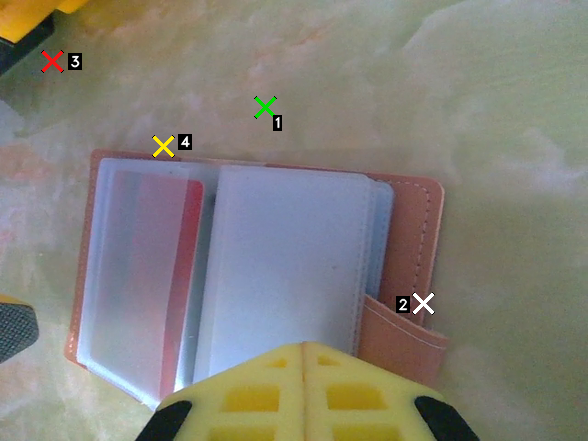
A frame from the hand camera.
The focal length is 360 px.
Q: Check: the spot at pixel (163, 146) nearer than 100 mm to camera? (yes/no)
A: No.
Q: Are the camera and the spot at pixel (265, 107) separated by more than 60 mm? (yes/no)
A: Yes.
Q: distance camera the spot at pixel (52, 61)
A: Roughly 208 mm.
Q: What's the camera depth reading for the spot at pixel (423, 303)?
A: Roughly 99 mm.
